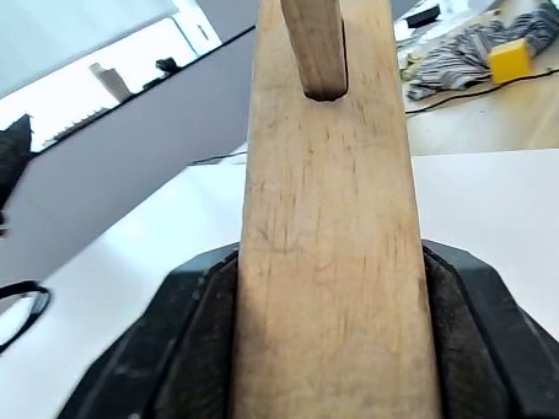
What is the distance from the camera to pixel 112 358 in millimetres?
58

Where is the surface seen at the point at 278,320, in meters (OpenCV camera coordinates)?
(0.000, 0.023, 0.075)

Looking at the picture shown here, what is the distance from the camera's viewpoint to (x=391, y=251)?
0.254 ft

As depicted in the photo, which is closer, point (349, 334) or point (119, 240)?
point (349, 334)

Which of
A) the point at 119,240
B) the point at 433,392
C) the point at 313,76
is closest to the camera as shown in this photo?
the point at 433,392

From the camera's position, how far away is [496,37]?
0.64 meters

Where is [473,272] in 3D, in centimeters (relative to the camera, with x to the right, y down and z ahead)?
(3.6, 1.1, 6.4)

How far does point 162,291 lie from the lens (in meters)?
0.07

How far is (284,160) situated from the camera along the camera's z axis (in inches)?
3.67

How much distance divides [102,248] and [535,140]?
0.80 m

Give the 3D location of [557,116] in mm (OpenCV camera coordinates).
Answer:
(341, -116, 431)

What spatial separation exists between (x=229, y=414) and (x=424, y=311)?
0.04 m

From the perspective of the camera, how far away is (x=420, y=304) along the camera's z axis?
0.234 feet

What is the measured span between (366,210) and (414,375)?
0.04m

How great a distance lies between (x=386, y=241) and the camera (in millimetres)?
79

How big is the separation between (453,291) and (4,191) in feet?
1.04

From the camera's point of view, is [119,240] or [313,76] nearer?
[313,76]

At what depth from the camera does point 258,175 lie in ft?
0.30

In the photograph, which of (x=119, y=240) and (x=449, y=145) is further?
(x=119, y=240)

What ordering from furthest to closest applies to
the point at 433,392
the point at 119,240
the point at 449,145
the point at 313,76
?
the point at 119,240 > the point at 449,145 > the point at 313,76 > the point at 433,392

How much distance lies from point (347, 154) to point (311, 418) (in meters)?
0.06

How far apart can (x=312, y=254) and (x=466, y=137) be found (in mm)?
497

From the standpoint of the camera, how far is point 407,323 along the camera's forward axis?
0.228 ft
